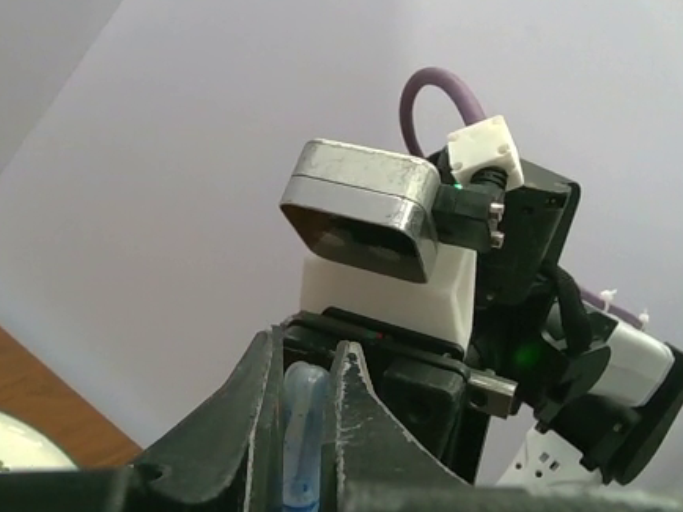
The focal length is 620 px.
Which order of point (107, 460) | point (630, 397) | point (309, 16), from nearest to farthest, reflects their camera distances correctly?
1. point (630, 397)
2. point (107, 460)
3. point (309, 16)

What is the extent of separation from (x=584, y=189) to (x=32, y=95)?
78.3cm

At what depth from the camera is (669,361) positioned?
0.482 meters

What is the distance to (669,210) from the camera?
767 millimetres

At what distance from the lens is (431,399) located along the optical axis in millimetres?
175

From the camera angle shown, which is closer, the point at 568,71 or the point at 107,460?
the point at 107,460

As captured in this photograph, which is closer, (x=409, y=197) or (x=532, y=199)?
(x=409, y=197)

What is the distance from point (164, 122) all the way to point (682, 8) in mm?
720

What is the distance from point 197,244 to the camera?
873 mm

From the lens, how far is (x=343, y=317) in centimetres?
20.3

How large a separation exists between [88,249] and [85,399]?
8.51 inches

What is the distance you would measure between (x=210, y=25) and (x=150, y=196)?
26.4 centimetres

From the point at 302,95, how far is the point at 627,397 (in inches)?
22.95

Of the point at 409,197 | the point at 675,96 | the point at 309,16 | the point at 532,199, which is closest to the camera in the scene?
the point at 409,197

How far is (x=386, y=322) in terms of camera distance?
0.200 m

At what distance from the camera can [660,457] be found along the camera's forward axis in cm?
74.3

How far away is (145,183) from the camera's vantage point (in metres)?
0.894

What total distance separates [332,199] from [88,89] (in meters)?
0.875

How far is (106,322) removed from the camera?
0.887m

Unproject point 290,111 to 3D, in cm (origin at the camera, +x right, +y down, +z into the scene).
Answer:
(-7.2, -20.4, 86.5)

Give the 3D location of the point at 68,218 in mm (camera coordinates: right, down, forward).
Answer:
(-406, -56, 911)

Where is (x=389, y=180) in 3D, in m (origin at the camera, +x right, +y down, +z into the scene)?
(0.013, -0.021, 0.168)

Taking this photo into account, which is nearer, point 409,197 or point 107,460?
point 409,197
